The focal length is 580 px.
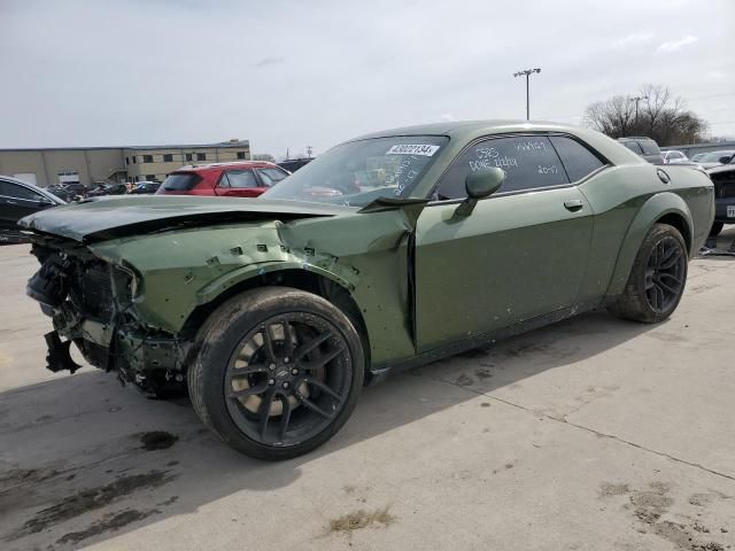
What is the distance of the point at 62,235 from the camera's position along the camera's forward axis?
2633mm

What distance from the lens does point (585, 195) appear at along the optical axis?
3.87m

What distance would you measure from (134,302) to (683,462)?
2.46 meters

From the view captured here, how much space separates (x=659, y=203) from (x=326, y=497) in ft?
11.0

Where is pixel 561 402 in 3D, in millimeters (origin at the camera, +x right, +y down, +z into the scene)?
(1083, 710, 3244)

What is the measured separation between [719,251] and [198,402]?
298 inches

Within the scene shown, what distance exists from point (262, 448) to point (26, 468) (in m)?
1.20

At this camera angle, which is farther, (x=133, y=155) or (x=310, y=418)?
(x=133, y=155)

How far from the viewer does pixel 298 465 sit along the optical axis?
270cm

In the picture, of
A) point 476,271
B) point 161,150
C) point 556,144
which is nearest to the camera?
point 476,271

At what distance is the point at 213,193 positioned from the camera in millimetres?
11922

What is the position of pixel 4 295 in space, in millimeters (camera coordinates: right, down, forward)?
(-4402, 243, 7023)

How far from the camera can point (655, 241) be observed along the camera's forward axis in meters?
4.30

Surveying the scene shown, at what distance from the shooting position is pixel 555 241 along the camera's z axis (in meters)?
3.62

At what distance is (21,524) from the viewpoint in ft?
7.72

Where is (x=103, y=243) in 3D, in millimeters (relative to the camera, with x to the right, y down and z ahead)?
(-1103, -132, 2428)

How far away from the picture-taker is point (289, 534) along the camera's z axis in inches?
86.9

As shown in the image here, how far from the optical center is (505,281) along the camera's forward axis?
3.41 metres

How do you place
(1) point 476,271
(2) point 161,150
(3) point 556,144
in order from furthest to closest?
(2) point 161,150
(3) point 556,144
(1) point 476,271

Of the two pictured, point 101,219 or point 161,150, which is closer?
point 101,219

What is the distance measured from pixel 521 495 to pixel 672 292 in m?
2.95

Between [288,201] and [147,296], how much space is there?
1178mm

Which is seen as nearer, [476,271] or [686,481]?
[686,481]
